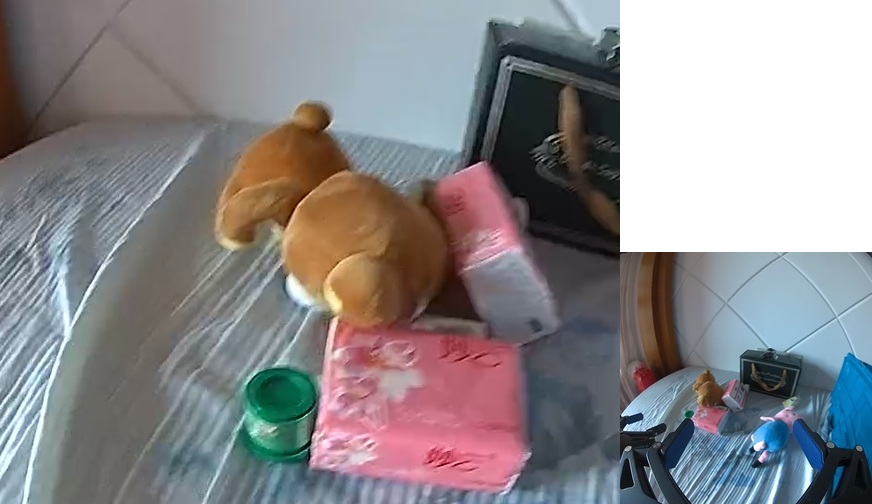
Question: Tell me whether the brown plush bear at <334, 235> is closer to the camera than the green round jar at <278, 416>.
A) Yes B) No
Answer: B

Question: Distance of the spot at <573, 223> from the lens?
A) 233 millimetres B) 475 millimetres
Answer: B

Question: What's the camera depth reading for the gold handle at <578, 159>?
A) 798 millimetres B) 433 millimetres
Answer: B

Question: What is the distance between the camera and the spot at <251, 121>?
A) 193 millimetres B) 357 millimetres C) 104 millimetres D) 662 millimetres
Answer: D

